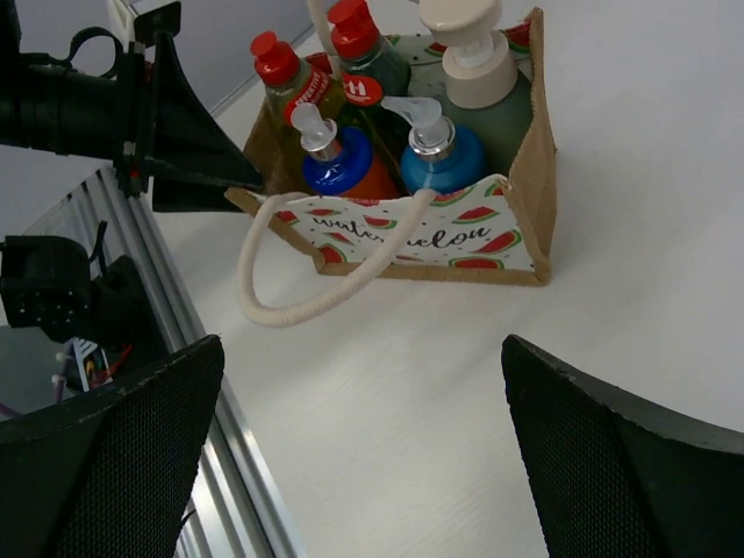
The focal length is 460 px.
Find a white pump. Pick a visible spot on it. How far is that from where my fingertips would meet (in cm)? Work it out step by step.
Where the fingertips would meet: pixel (360, 344), depth ≈ 14.9 cm
White pump: pixel (433, 130), depth ≈ 26.1 cm
Forward = object depth - fingertip depth = 26.1 - 14.9 = 11.2 cm
Right of the fingertips ≈ 3.9 cm
Down from the fingertips ≈ -10.8 cm
Straight-line distance = √(forward² + right² + down²) = √(11.2² + 3.9² + (-10.8)²) = 16.0 cm
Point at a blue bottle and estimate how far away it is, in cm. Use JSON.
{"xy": [443, 159], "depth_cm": 27.8}
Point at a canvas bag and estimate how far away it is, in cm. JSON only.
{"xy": [484, 233], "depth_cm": 32.4}
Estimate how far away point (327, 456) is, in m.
0.393
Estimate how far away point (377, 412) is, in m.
0.391
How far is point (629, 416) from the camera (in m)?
0.083
